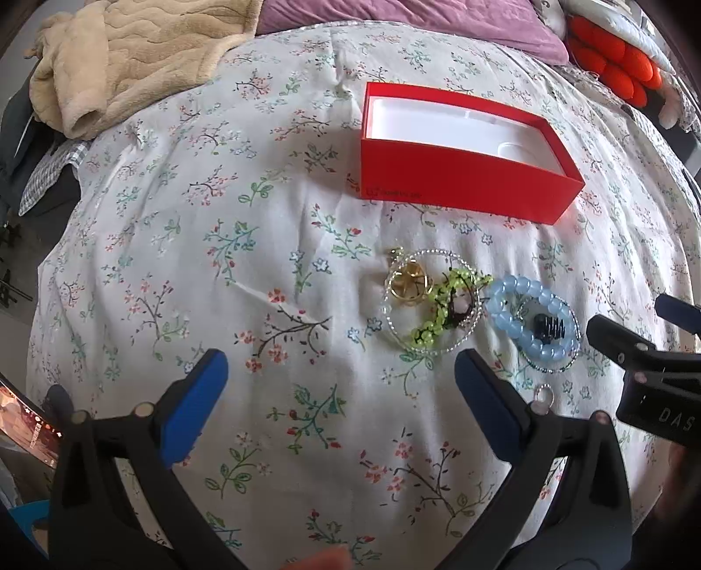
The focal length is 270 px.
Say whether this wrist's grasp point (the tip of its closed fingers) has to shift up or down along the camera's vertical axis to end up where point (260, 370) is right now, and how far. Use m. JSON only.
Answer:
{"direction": "down", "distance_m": 0.020}

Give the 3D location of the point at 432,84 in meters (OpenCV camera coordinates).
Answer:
(0.121, -0.247, 0.271)

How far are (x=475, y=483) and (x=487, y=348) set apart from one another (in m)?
0.08

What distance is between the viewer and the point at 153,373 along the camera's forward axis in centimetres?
14.3

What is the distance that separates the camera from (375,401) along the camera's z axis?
5.29 inches

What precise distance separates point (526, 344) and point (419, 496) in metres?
0.11

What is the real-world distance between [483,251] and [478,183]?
49mm

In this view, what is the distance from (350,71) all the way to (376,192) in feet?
0.71

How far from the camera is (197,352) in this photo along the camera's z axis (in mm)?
150

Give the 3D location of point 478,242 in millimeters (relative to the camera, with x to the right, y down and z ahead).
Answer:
(100, -23, 173)

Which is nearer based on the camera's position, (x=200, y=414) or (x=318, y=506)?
(x=200, y=414)

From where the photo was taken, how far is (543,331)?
14.1 cm

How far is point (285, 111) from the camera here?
25.0cm

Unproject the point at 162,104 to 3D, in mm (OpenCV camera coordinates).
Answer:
(-282, -274, 297)

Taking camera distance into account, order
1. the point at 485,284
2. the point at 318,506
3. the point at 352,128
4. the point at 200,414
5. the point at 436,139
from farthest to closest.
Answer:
the point at 352,128
the point at 436,139
the point at 485,284
the point at 318,506
the point at 200,414

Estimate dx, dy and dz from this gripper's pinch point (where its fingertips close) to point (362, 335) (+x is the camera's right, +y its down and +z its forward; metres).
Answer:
(0.014, 0.000, 0.023)

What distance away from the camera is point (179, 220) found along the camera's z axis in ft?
0.66

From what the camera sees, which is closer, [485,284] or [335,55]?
[485,284]

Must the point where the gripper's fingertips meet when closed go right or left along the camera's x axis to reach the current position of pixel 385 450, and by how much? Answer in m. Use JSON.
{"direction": "right", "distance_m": 0.025}

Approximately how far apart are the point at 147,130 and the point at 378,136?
15.10 inches

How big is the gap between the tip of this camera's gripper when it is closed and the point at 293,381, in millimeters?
36

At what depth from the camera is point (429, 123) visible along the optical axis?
0.618ft

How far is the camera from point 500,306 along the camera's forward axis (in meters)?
0.15

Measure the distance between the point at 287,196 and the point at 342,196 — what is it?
0.139 feet

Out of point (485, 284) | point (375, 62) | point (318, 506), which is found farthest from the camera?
point (375, 62)

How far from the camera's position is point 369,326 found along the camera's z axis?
0.514 ft

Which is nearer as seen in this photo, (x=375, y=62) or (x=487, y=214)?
(x=487, y=214)
